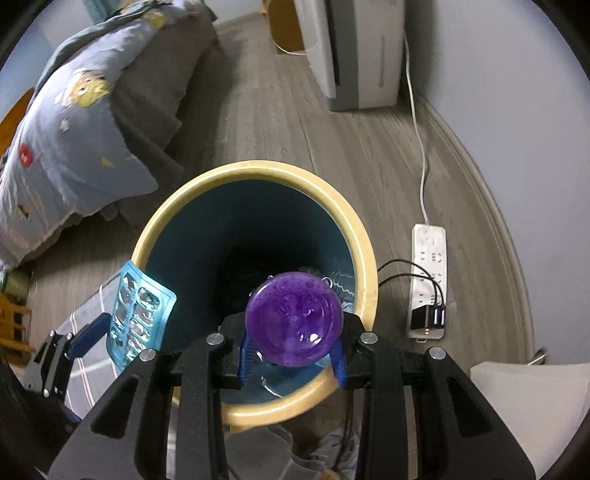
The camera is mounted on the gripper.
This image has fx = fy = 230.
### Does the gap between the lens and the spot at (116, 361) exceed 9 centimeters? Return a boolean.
true

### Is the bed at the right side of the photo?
No, the bed is at the upper left.

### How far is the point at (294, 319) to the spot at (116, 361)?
17.7 centimeters

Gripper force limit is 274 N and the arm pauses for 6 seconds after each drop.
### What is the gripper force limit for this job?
The gripper force limit is 274 N.

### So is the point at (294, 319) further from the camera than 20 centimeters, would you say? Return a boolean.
false

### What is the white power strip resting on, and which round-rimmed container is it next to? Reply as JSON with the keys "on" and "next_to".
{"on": "floor", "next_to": "bin"}

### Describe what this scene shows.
A black gripper holds a shiny purple round object above an open bin with a yellow rim and a dark inside. The bin stands on a grey wood-look floor in what looks like a bedroom, with a bed covered in a cartoon-patterned blanket at the upper left. A white power strip lies on the floor to the right, and a light blue blister pack is at the left edge of the bin.

